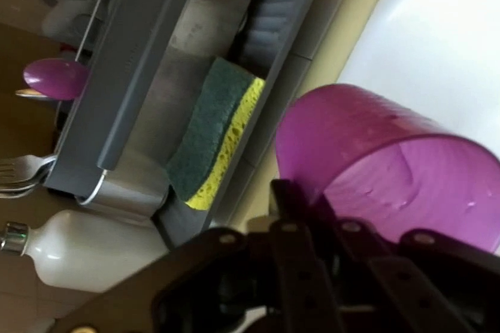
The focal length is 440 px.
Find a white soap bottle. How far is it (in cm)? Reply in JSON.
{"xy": [95, 250], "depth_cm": 44.2}
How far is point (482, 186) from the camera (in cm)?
15.9
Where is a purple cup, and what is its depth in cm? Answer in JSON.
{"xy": [352, 119], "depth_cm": 15.6}
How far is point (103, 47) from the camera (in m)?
0.360
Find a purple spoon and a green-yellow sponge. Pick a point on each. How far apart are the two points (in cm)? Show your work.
Purple spoon: pixel (56, 78), depth ≈ 35.1 cm
Green-yellow sponge: pixel (215, 130), depth ≈ 35.0 cm
Offset across the image ≈ 13.3 cm
Depth offset = 35.1 - 35.0 = 0.1 cm
Distance = sqrt(offset across the image^2 + depth offset^2) = sqrt(13.3^2 + 0.1^2) = 13.3 cm
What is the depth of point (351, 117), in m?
0.158
